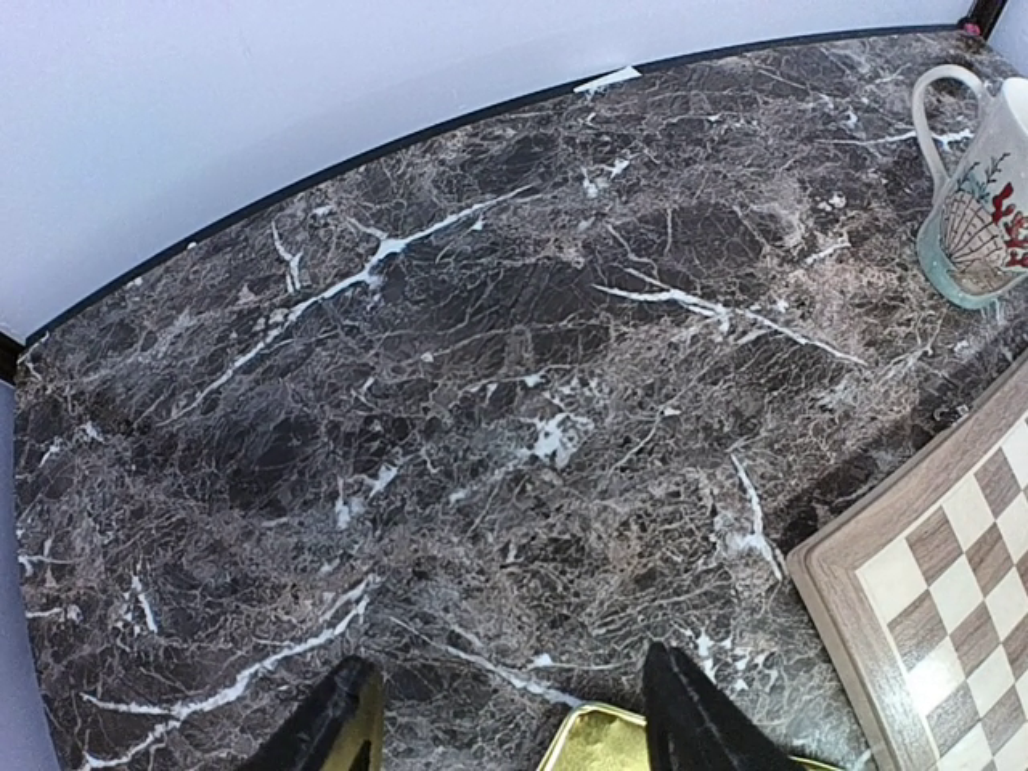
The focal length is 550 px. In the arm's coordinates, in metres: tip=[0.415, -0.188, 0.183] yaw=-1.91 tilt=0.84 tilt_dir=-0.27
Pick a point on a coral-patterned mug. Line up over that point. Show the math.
Coral-patterned mug: at (954, 244)
Going straight down, the gripper lands at: (541, 640)
Offset right in the image ≈ 0.272 m
Offset up in the image ≈ 0.191 m
Image right, in the arm's axes = (cos(yaw), sin(yaw)) = (cos(-1.91), sin(-1.91)) = (-0.333, -0.943)
Image up, in the arm's axes = (-sin(yaw), cos(yaw)) = (0.943, -0.333)
Move = offset right · image right + offset up · image up = 0.272 · (-0.333, -0.943) + 0.191 · (0.943, -0.333) = (0.090, -0.320) m
Goal = tip + move = (0.415, -0.188) + (0.090, -0.320) = (0.505, -0.508) m
Distance to move = √(0.090² + (-0.320)²) = 0.332 m
Lined up before moving (within 0.02 m)? 0.332 ≥ 0.02, so no
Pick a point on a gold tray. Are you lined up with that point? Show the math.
Gold tray: at (601, 738)
Going straight down, the gripper lands at: (541, 640)
Offset right in the image ≈ 0.027 m
Offset up in the image ≈ -0.051 m
Image right, in the arm's axes = (cos(yaw), sin(yaw)) = (cos(-1.91), sin(-1.91)) = (-0.333, -0.943)
Image up, in the arm's axes = (-sin(yaw), cos(yaw)) = (0.943, -0.333)
Move = offset right · image right + offset up · image up = 0.027 · (-0.333, -0.943) + (-0.051) · (0.943, -0.333) = (-0.057, -0.008) m
Goal = tip + move = (0.415, -0.188) + (-0.057, -0.008) = (0.358, -0.196) m
Distance to move = √((-0.057)² + (-0.008)²) = 0.058 m
Lined up (within 0.02 m)? 0.058 ≥ 0.02, so no
